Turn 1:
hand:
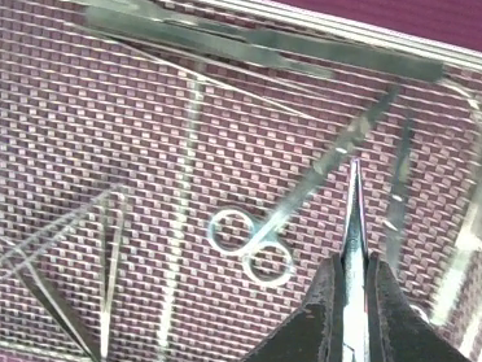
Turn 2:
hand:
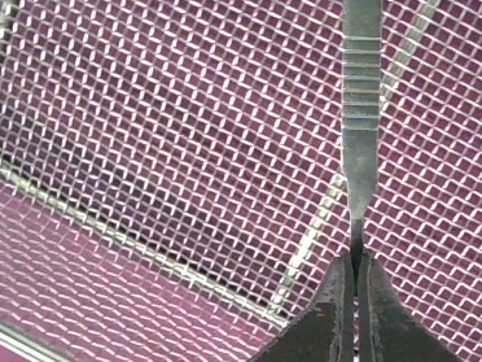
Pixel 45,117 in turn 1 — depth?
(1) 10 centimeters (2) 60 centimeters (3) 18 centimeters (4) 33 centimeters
4
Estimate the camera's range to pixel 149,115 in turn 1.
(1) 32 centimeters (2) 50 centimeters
1
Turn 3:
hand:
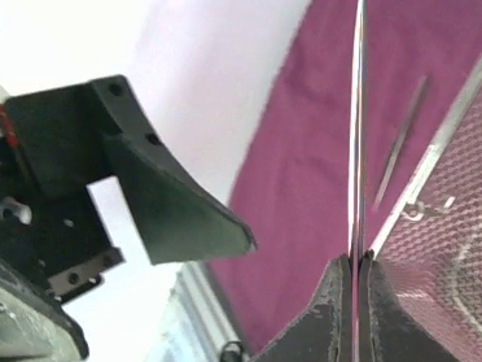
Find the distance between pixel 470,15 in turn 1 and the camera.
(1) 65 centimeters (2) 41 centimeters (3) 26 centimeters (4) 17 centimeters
3
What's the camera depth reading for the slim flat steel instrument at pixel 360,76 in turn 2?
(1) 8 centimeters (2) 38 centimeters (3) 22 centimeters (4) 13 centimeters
4
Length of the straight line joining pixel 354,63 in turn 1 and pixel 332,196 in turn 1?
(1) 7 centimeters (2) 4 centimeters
1
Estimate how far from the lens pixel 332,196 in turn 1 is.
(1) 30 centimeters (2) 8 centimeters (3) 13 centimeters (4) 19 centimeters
1
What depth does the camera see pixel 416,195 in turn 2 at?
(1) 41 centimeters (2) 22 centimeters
2
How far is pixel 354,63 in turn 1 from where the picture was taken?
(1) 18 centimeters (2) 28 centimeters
2
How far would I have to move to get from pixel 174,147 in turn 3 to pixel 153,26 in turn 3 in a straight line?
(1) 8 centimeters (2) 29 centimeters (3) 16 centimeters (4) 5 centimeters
3
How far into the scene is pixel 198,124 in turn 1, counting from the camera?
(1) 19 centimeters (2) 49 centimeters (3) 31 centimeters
3
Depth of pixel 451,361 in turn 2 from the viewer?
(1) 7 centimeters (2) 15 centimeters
1
